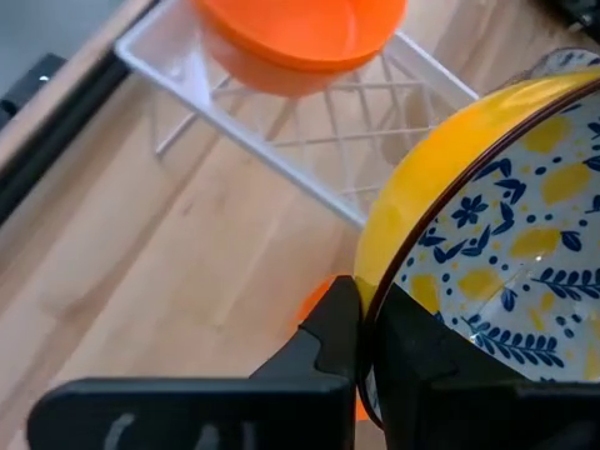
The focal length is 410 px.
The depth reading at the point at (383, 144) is 44.7 centimetres.
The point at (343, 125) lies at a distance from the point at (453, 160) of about 36.6 centimetres.
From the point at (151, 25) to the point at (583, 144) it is 22.4 centimetres.
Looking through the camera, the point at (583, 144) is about 12.1 centimetres away.
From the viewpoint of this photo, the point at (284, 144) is 40.9 centimetres away.
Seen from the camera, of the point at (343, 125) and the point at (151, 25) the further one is the point at (343, 125).
